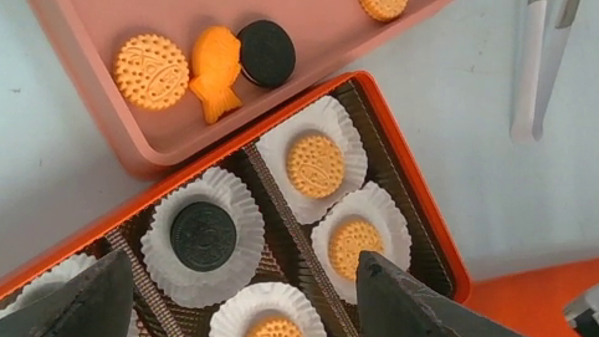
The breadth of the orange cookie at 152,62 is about two inches.
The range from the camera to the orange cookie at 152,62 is thirteen inches.
